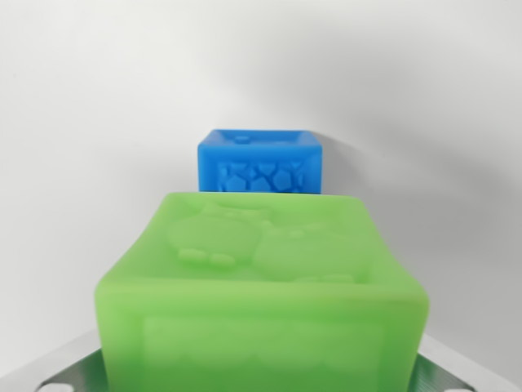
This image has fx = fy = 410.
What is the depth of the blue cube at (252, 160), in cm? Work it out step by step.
Actual size ≈ 5.4 cm
Opposite edges: (197, 160), (322, 162)
Apparent size = √((322 - 197)² + (162 - 160)²) = 125 px
Depth = focal length · actual size / apparent size = 410 · 5.4 / 125 = 17.7 cm
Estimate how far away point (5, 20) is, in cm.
21.2
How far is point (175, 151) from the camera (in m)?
0.231
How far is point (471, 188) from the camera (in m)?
0.236
